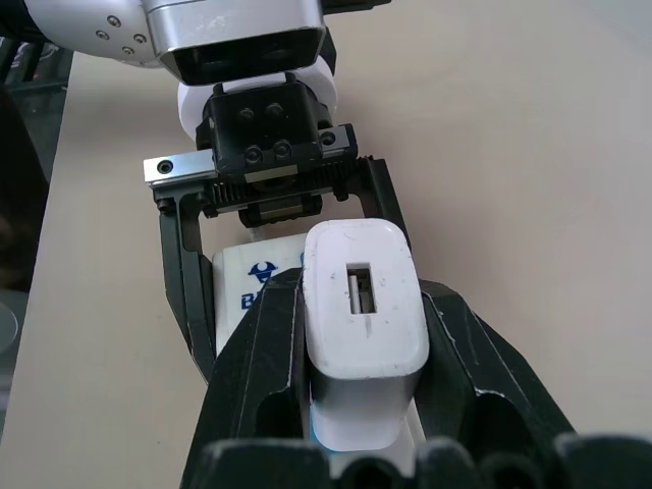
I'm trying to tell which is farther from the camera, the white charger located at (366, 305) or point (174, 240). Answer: point (174, 240)
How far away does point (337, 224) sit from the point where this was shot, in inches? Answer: approx. 3.5 inches
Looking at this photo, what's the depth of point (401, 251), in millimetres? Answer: approx. 85 millimetres
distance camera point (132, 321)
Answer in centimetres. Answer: approx. 17.2 centimetres
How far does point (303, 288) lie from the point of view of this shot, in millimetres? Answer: approx. 84 millimetres
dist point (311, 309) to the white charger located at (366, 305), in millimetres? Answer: approx. 12 millimetres
